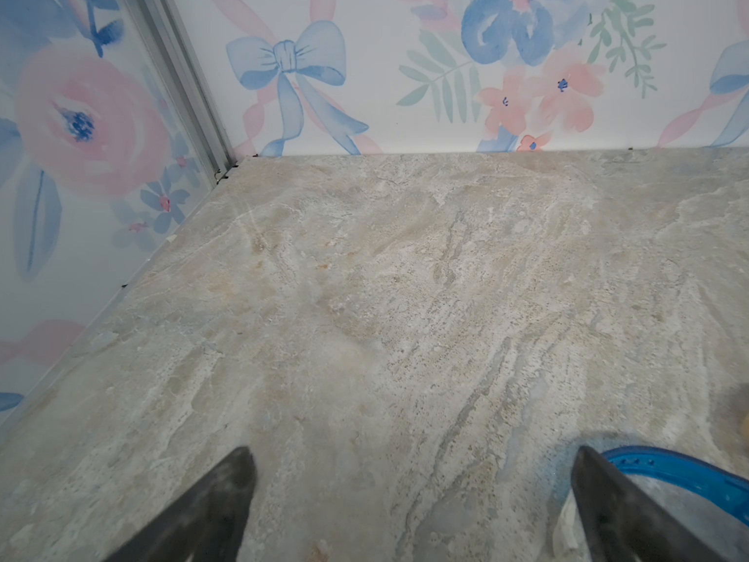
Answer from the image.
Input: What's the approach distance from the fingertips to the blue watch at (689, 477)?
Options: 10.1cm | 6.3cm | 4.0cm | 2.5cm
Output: 2.5cm
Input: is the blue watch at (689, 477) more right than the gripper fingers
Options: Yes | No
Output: Yes
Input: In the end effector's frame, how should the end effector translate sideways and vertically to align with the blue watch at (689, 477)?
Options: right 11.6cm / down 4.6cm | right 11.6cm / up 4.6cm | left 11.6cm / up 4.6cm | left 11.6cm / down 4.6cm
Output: right 11.6cm / down 4.6cm
